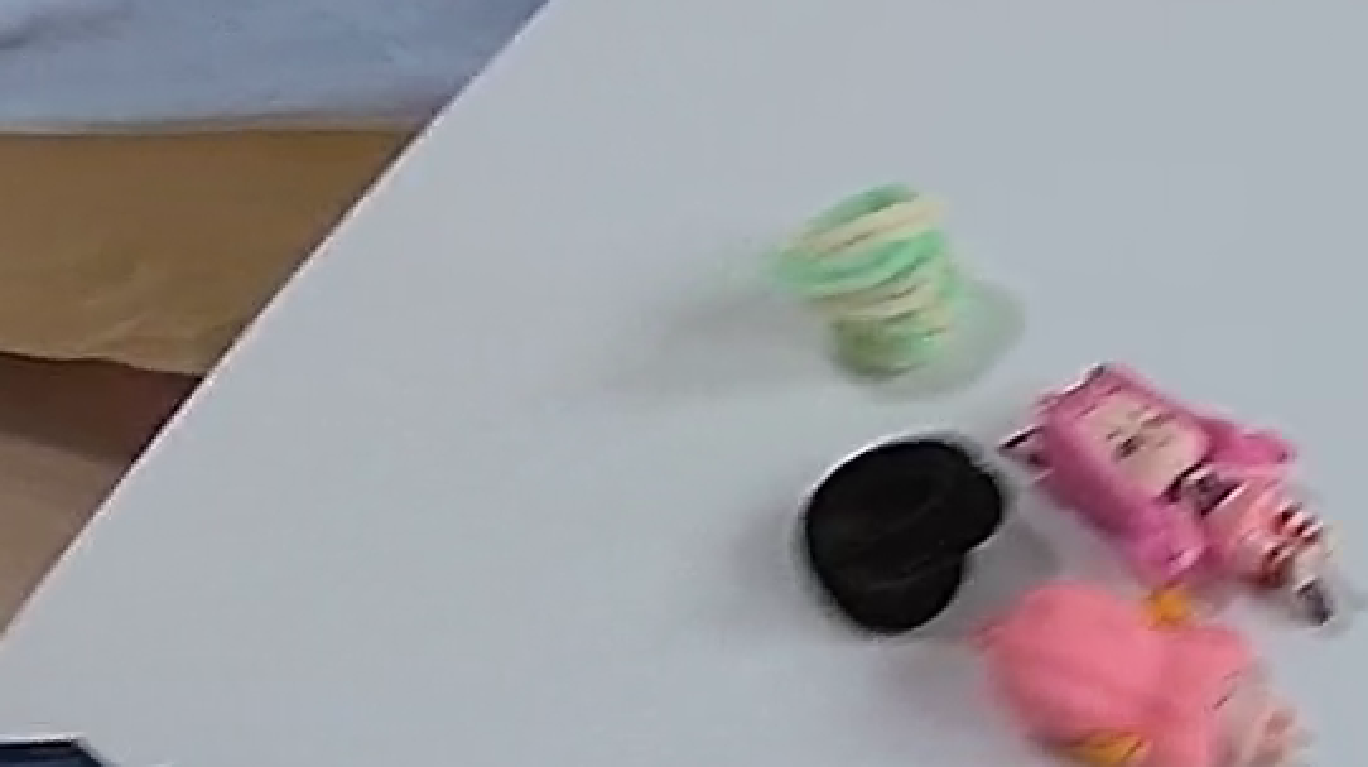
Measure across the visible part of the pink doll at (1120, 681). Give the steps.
True size ≈ 5.3 cm
Edge pixels: (981, 643), (1298, 730)
Apparent size = √((1298 - 981)² + (730 - 643)²) = 329 px
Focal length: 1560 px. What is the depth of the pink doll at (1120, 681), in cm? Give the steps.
Distance from the camera = focal length × true size / apparent size = 1560 × 5.3 / 329 = 25.1 cm
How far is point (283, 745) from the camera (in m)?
0.28
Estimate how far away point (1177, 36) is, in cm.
37.7
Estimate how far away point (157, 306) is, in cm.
89.4
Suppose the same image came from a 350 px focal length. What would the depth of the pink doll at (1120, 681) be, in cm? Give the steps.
Distance from the camera = focal length × true size / apparent size = 350 × 5.3 / 329 = 5.6 cm
